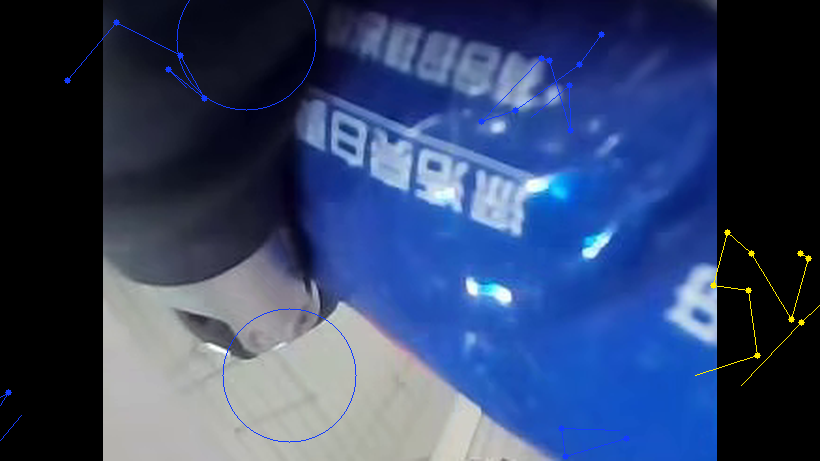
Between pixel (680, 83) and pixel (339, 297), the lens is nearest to pixel (680, 83).
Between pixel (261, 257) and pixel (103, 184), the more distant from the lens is pixel (261, 257).
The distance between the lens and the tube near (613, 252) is 6 cm.
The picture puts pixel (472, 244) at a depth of 7 cm.
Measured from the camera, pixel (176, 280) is 7 cm away.
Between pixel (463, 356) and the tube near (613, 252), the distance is 3 cm.
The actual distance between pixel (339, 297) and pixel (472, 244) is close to 3 cm.
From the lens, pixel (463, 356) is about 8 cm away.
